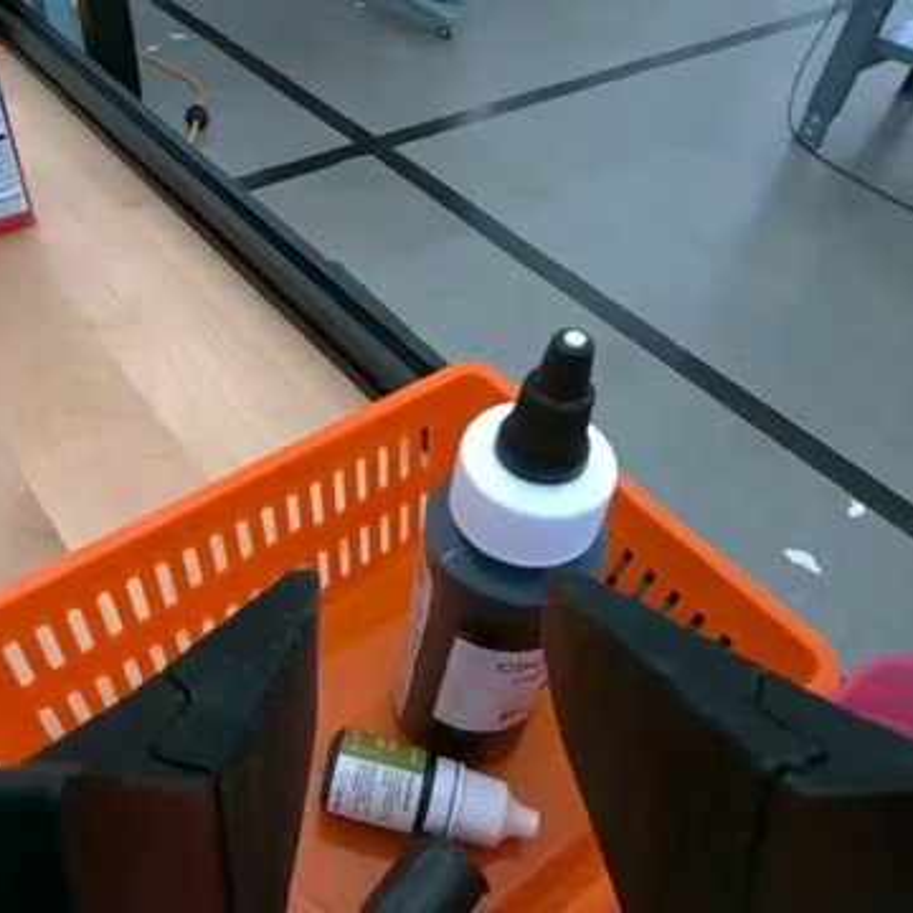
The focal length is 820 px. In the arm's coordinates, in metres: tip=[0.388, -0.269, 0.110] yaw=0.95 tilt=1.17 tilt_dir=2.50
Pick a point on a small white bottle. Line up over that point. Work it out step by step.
Small white bottle: pixel (419, 787)
Where the gripper would land: (381, 863)
Error right in the image ≈ 0.008 m
Error up in the image ≈ 0.013 m
Image right, in the arm's axes = (cos(yaw), sin(yaw)) = (cos(0.95), sin(0.95)) = (0.582, 0.813)
Image up, in the arm's axes = (-sin(yaw), cos(yaw)) = (-0.813, 0.582)
Move = error right * image right + error up * image up = 0.008 * (0.582, 0.813) + 0.013 * (-0.813, 0.582) = (-0.006, 0.014) m
Goal = tip + move = (0.388, -0.269) + (-0.006, 0.014) = (0.382, -0.255) m
Distance to move = sqrt((-0.006)^2 + 0.014^2) = 0.015 m
Lined up already (within 0.02 m)? 0.015 < 0.02, so yes
